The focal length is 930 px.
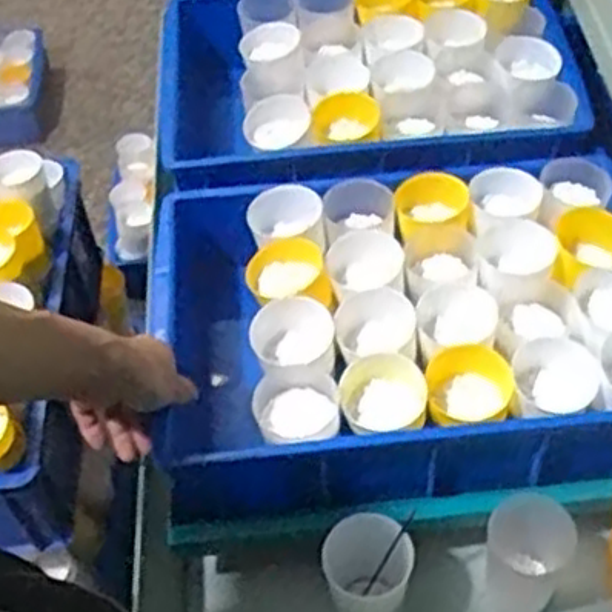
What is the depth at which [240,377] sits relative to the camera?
0.818 meters

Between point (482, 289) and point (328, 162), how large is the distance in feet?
0.624

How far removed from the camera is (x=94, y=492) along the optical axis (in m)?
1.177

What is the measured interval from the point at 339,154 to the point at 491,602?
0.398 metres

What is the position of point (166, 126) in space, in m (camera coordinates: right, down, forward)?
(-0.125, -0.161, 0.845)

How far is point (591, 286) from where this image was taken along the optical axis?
751 mm

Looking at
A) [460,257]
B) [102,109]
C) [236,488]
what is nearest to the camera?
[236,488]

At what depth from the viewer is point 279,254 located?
2.483ft

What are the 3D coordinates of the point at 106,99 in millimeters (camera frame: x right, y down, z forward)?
(-400, -416, 1893)

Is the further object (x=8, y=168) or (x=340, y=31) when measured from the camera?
(x=8, y=168)

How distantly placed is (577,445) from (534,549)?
0.273 feet

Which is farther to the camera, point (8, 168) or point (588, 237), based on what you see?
point (8, 168)

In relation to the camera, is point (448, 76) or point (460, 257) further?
point (448, 76)

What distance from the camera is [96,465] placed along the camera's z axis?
3.854 feet

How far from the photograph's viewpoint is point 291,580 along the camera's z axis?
763 mm

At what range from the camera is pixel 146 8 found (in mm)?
2056

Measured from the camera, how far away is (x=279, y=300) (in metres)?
0.720

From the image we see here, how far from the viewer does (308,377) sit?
2.291 feet

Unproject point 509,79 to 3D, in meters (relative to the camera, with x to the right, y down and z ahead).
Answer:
(0.192, -0.214, 0.864)

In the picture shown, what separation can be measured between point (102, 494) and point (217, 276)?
457 mm

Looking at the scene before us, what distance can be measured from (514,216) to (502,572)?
0.292 meters

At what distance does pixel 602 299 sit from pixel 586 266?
3.3 cm

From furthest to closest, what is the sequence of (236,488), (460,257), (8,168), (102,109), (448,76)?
(102,109) → (8,168) → (448,76) → (460,257) → (236,488)
